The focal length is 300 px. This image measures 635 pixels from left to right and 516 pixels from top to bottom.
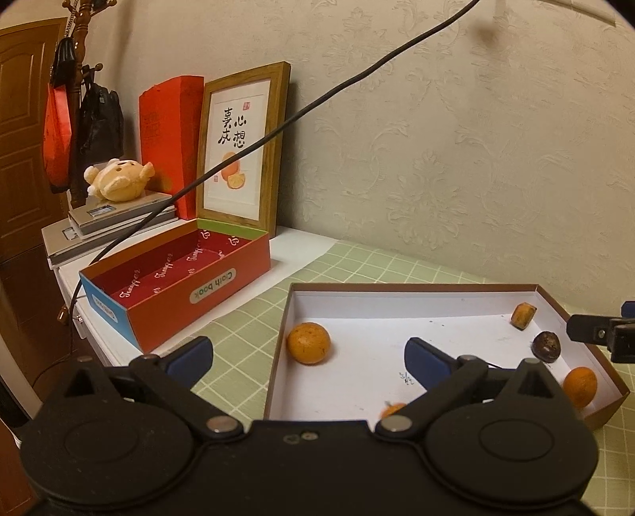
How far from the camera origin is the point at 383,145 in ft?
1.509

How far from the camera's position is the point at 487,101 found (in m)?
0.333

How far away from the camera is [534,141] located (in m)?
0.314

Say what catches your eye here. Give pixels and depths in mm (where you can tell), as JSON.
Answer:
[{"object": "orange", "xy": [309, 342], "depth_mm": 261}, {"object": "black cable", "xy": [317, 103]}, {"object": "plush toy", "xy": [116, 178], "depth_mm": 582}, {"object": "red packet", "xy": [168, 143], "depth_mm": 627}]

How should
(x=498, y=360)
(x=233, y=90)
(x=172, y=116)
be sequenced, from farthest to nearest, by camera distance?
(x=172, y=116), (x=233, y=90), (x=498, y=360)

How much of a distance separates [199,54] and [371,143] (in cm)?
56.0

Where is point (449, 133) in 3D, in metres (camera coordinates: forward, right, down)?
(0.391, 0.216, -0.214)

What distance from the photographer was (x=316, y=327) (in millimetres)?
273

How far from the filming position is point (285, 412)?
0.223 metres

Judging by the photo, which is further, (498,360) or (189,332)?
(189,332)

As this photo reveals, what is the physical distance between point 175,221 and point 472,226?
0.661m

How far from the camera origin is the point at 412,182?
457 mm

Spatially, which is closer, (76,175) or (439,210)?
(439,210)

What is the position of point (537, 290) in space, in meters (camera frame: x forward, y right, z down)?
(0.306, 0.300, 0.027)

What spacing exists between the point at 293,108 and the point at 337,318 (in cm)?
42.5

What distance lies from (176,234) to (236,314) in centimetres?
22.1

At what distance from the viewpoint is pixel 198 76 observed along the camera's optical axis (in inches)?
22.45

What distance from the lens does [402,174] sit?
46.4cm
